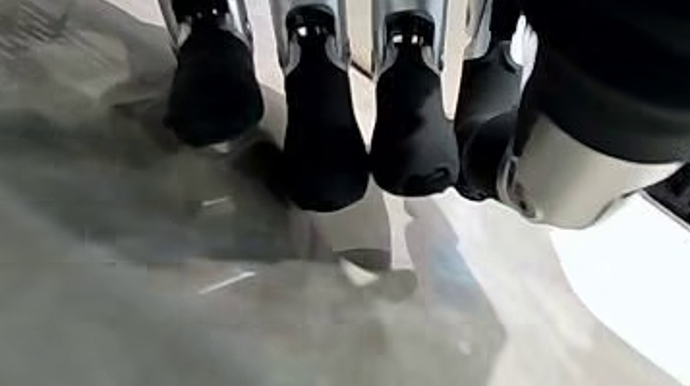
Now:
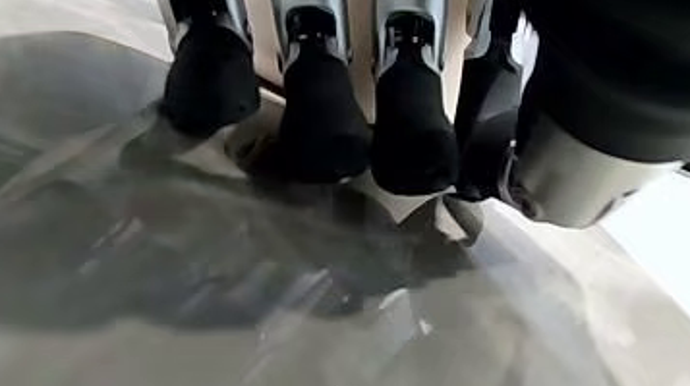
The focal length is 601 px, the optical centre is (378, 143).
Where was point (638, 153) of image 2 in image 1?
on the gripper
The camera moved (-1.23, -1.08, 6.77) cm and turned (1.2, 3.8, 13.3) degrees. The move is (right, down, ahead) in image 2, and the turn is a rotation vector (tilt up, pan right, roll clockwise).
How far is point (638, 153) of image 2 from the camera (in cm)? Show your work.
Match in image 1: it moves with the camera, so can't triangulate
Depth by eye ~ 8.1 cm
